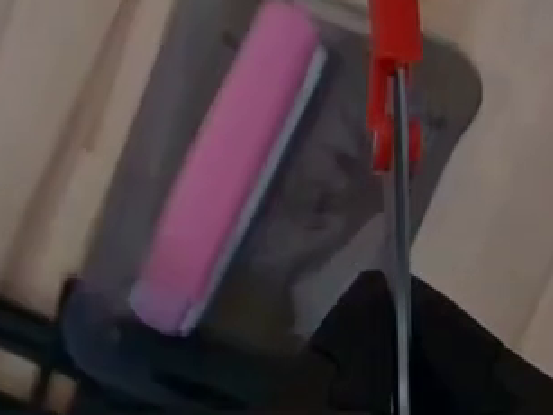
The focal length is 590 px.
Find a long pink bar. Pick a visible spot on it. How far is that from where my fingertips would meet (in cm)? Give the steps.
Where the fingertips would meet: at (394, 304), depth ~ 11.0 cm
Long pink bar: at (226, 161), depth ~ 26.2 cm
Forward = object depth - fingertip depth = 26.2 - 11.0 = 15.2 cm
Right of the fingertips ~ -6.1 cm
Down from the fingertips ~ -3.7 cm
Total distance = sqrt(forward**2 + right**2 + down**2) = sqrt(15.2**2 + (-6.1)**2 + (-3.7)**2) = 16.8 cm
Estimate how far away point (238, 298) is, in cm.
31.5
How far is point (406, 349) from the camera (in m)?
0.08
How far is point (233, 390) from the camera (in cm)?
32.0
